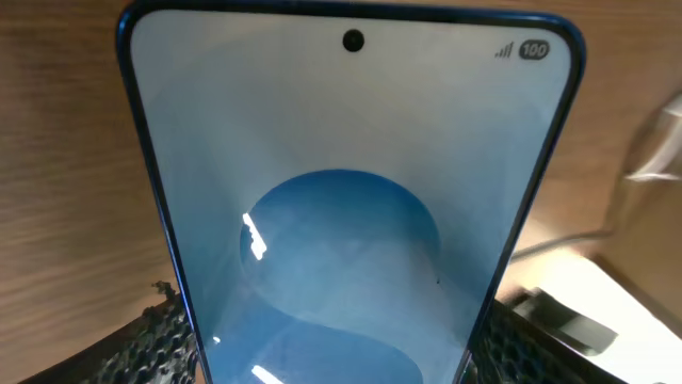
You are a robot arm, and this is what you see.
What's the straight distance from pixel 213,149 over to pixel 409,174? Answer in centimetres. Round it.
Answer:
Approximately 4 cm
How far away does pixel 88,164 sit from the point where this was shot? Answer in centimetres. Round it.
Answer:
Approximately 9 cm
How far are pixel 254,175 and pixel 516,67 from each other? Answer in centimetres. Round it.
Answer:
Approximately 5 cm
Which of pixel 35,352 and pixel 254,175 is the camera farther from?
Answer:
Pixel 35,352
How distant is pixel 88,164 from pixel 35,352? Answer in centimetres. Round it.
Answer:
Approximately 8 cm
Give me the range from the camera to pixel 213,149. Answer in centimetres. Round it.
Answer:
Approximately 7 cm
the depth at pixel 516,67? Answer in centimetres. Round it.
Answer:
Approximately 6 cm
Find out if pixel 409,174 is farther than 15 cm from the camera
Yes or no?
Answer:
No
